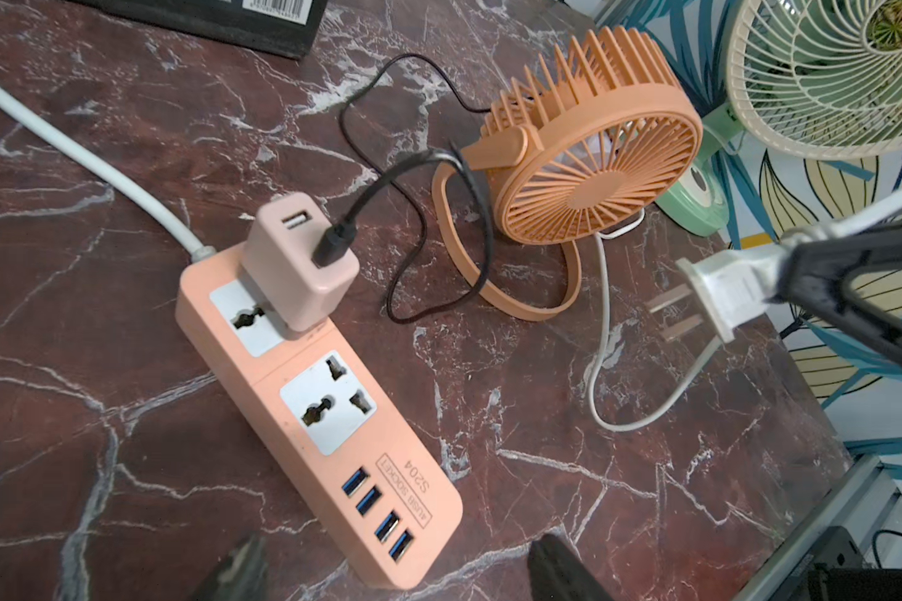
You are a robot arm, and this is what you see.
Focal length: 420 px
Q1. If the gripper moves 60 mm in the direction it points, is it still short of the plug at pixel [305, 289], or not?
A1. Yes

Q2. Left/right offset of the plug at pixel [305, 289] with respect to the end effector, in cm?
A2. Left: 3.4 cm

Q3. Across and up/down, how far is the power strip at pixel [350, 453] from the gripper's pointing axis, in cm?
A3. Left: 1.9 cm / down: 4.2 cm

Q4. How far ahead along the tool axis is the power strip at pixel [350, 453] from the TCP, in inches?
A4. Approx. 2.9 in

